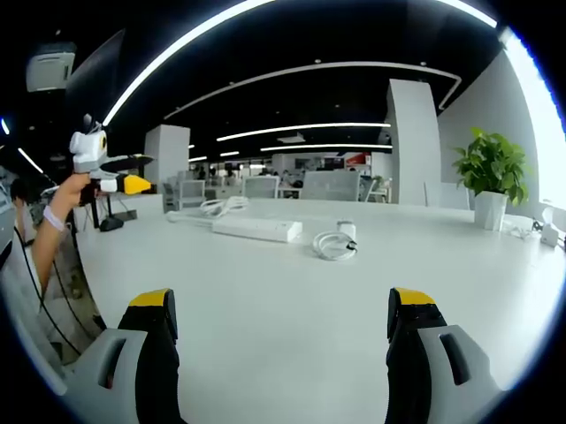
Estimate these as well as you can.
measured depth of the surface at x=230, y=164 = 492 cm
far object the surface at x=269, y=346 vs the surface at x=169, y=161 = the surface at x=169, y=161
the surface at x=296, y=193 depth from viewpoint = 295 cm
the surface at x=154, y=218 camera depth = 60 cm
the surface at x=342, y=106 depth (from camera) = 349 cm
range to the surface at x=180, y=80 = 236 cm
